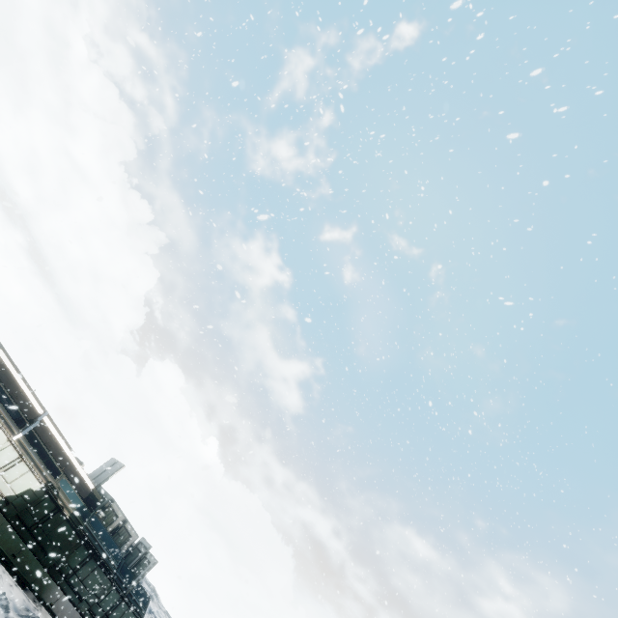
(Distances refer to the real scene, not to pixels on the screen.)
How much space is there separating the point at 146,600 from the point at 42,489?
1085 centimetres

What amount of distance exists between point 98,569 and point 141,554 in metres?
4.10

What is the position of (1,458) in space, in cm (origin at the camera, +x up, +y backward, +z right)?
(-788, -1631, -1624)

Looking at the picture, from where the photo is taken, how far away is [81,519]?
18734mm

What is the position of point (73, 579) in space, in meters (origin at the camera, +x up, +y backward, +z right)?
(-15.44, -17.61, -13.40)

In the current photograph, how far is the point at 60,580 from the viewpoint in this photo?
56.5ft

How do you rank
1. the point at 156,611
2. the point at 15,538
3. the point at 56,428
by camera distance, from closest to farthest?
the point at 15,538 < the point at 56,428 < the point at 156,611

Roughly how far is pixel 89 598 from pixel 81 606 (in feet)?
1.43

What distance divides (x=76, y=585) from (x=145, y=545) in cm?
1685

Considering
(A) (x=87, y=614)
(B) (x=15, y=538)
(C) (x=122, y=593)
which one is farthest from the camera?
(C) (x=122, y=593)

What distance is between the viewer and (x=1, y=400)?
23.1 metres

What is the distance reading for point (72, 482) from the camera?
1988 cm

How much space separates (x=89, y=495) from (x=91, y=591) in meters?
5.17

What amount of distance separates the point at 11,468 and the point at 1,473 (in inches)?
15.1

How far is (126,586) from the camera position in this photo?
19719 mm

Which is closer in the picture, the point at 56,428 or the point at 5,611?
the point at 5,611

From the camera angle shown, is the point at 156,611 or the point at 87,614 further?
the point at 156,611

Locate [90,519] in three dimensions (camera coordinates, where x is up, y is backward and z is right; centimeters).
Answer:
(-1264, -1852, -1311)

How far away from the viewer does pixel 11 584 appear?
50.4ft

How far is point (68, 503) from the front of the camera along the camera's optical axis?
18.4 metres

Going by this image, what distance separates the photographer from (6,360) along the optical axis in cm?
1922

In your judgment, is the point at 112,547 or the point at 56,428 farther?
the point at 56,428

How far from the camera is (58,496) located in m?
18.0
